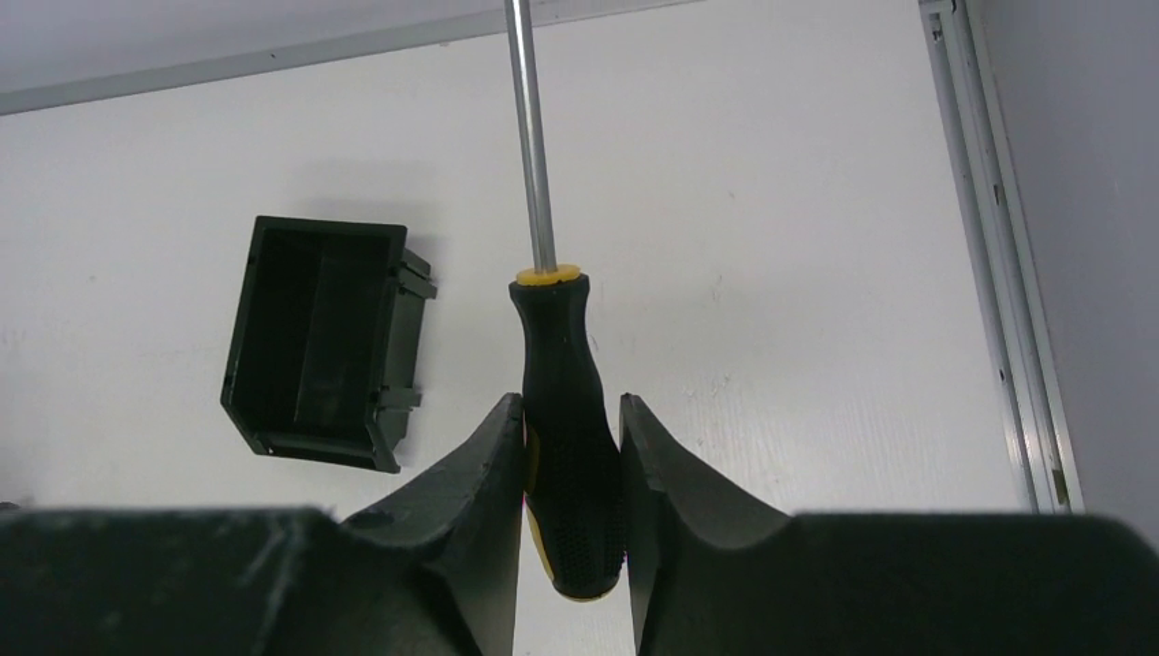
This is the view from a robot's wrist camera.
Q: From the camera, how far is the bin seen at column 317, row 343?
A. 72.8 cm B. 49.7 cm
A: B.
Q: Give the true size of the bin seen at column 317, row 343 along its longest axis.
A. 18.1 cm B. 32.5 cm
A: A.
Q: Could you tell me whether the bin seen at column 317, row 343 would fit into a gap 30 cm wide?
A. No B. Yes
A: B.
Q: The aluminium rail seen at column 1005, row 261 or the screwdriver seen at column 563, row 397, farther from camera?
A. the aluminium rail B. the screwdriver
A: A.
